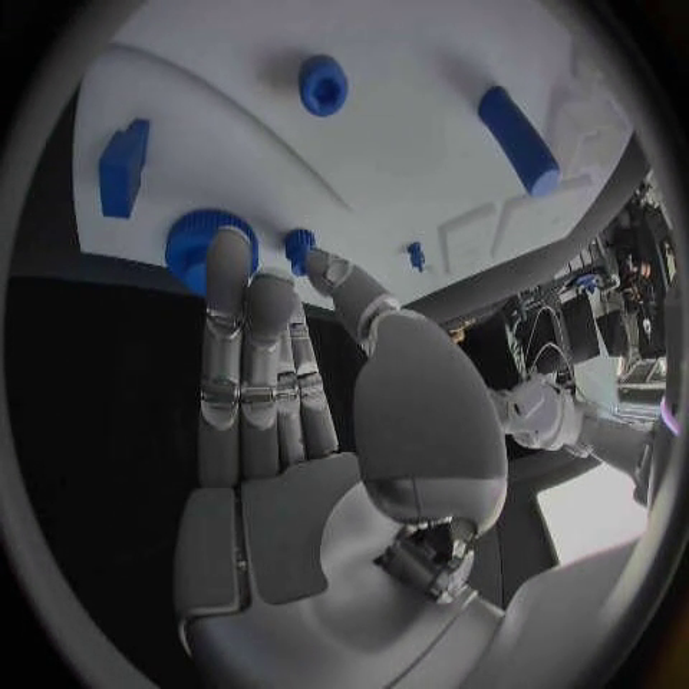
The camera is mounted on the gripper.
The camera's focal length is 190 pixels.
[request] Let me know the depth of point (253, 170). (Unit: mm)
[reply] 71
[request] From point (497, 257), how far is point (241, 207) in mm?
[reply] 295
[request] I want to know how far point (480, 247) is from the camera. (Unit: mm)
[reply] 171
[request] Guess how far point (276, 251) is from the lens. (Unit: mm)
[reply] 132
